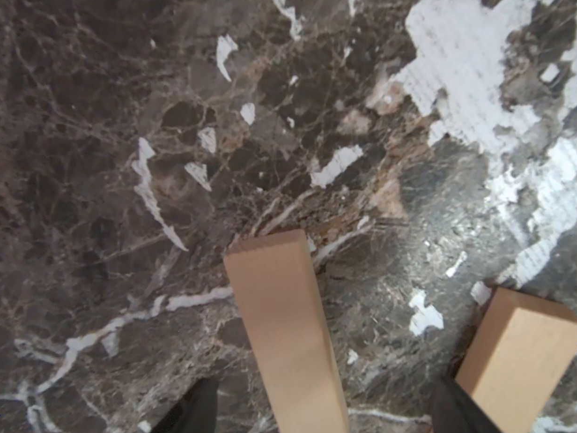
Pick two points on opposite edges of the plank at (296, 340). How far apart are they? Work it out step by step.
Actual size ≈ 3.0 cm
Opposite edges: (252, 351), (329, 333)
Size in the image = sqrt((329 - 252)^2 + (351 - 333)^2) = 79 px
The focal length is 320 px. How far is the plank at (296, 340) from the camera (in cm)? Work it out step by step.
Depth = focal length * actual size / size in the image = 320 * 3.0 / 79 = 12.2 cm
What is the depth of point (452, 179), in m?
0.113
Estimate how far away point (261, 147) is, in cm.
11.3
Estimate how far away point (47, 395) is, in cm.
15.3
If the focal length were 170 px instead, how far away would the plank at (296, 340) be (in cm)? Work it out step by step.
Depth = focal length * actual size / size in the image = 170 * 3.0 / 79 = 6.5 cm
